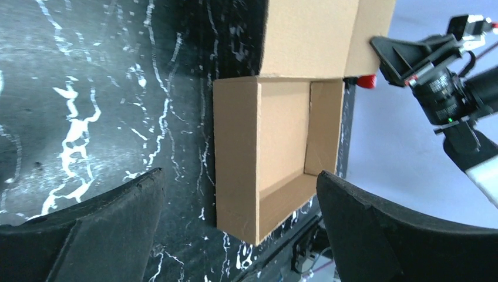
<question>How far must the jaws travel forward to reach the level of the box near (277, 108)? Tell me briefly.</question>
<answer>The gripper's remaining advance to be level with the box near (277, 108) is 210 millimetres.</answer>
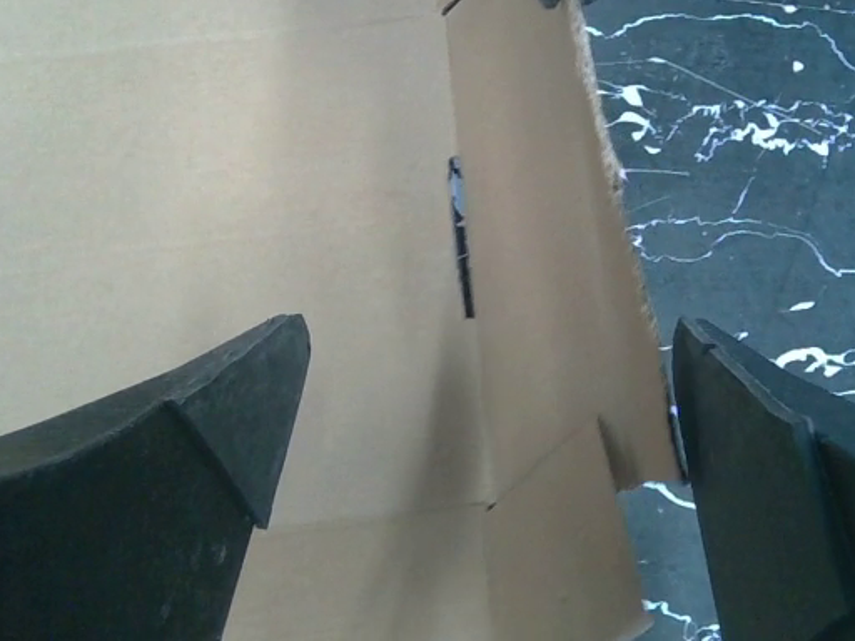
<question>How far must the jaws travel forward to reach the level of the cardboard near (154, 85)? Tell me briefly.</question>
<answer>The gripper's remaining advance to be level with the cardboard near (154, 85) is 149 millimetres.</answer>
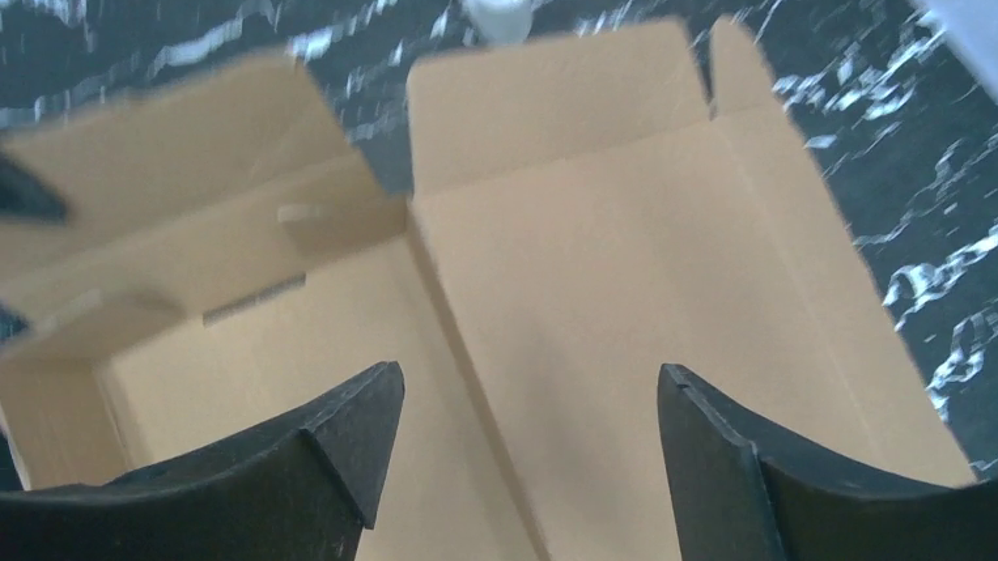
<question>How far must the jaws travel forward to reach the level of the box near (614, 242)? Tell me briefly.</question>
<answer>The gripper's remaining advance to be level with the box near (614, 242) is 126 millimetres.</answer>
